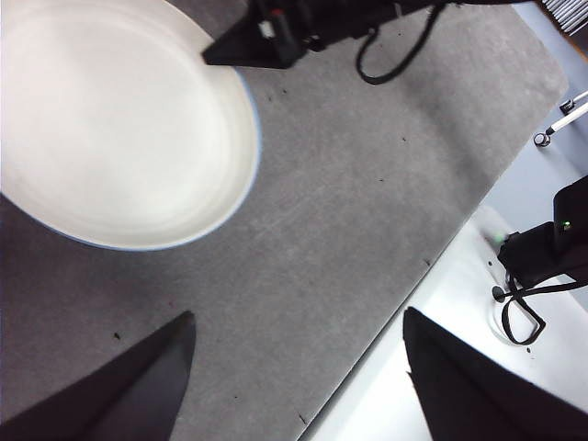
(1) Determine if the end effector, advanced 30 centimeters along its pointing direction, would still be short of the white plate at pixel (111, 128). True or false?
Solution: false
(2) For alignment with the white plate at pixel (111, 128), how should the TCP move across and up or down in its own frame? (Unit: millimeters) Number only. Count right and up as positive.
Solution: -134, 29
